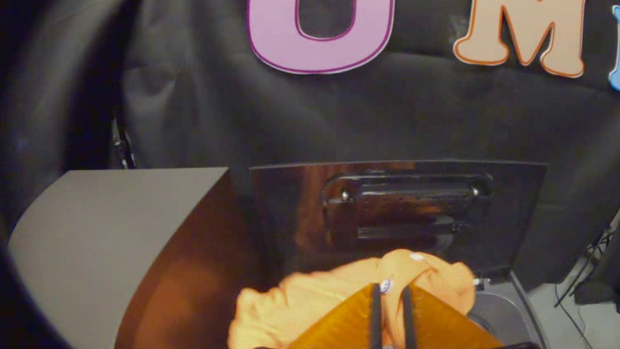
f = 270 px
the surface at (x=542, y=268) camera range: 61.8 centimeters
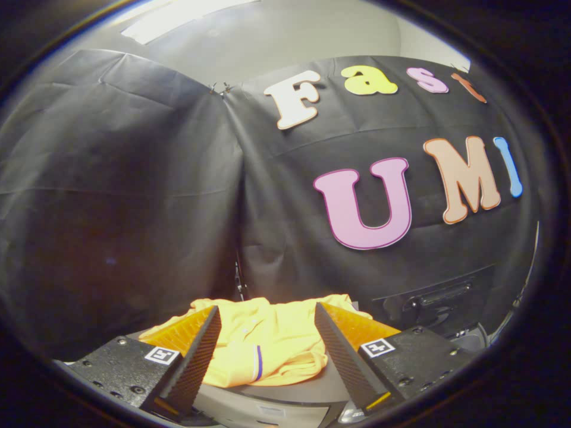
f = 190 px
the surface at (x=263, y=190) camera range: 72.5 centimeters
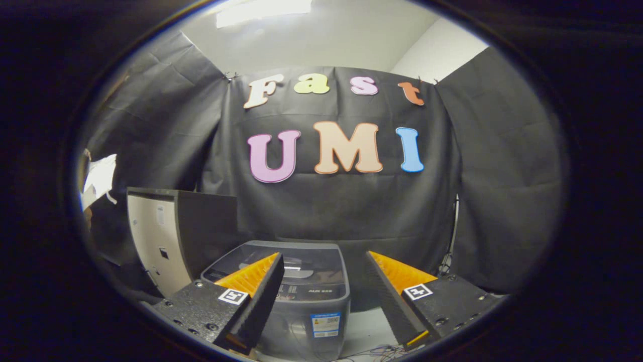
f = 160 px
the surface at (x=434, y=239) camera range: 76.6 centimeters
